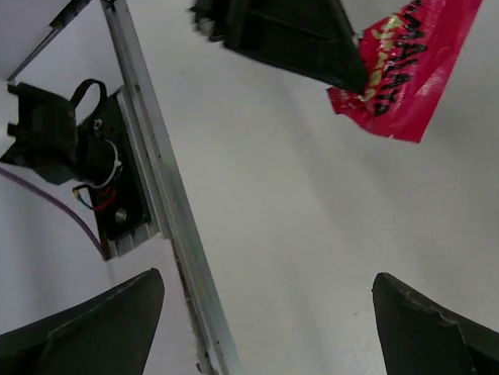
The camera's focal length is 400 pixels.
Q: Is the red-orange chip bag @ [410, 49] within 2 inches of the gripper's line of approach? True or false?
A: false
